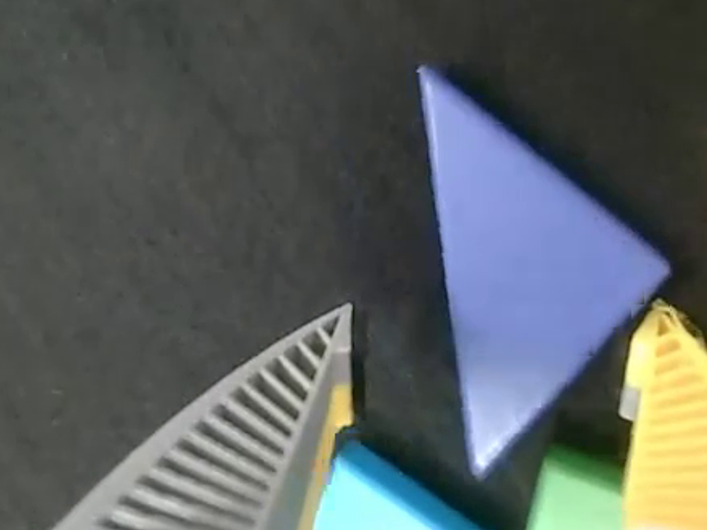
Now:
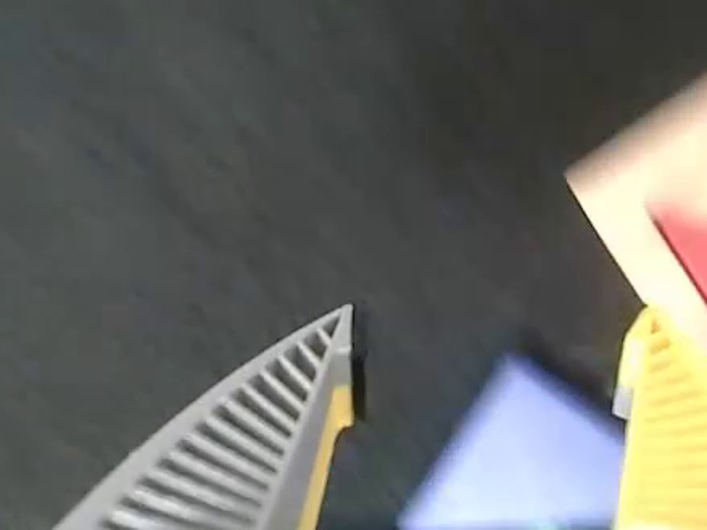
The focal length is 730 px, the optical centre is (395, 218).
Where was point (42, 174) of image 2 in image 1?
[32, 58]
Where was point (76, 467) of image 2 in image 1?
[91, 430]
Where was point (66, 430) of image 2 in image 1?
[77, 384]
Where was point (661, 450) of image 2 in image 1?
on the gripper
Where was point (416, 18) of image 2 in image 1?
out of view
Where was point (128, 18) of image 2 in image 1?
out of view
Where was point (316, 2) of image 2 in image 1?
out of view
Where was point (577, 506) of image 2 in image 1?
out of view
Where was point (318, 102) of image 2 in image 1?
out of view
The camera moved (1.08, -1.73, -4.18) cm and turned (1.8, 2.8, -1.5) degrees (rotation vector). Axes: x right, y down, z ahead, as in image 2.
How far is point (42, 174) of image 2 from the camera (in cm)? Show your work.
Match in image 1: (32, 58)
Lens distortion: small
Without the rotation = (32, 58) rotated by (-1.8, -2.8, 1.5) degrees = (-7, 68)
Shift in y = 68 - 174 = -106 px
Pixels from centre = 68 - 218 = -150 px
Depth = (focal length × move down - pixels from centre × move ahead) / shift = (730 × (-1.73) - (-150) × (-4.18)) / (-106) = (-1262.9 - 627) / (-106) = -1889.9 / (-106) = 17.8 cm
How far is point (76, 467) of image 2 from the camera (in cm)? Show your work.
Match in image 1: (91, 430)
Lens distortion: small
Without the rotation = (91, 430) rotated by (-1.8, -2.8, 1.5) degrees = (39, 451)
Shift in x = 39 - 76 = -37 px
Pixels from centre = 39 - 395 = -356 px
Depth = (focal length × move right - pixels from centre × move ahead) / shift = (730 × 1.08 - (-356) × (-4.18)) / (-37) = (788.4 - 1488.08) / (-37) = -699.68 / (-37) = 18.9 cm
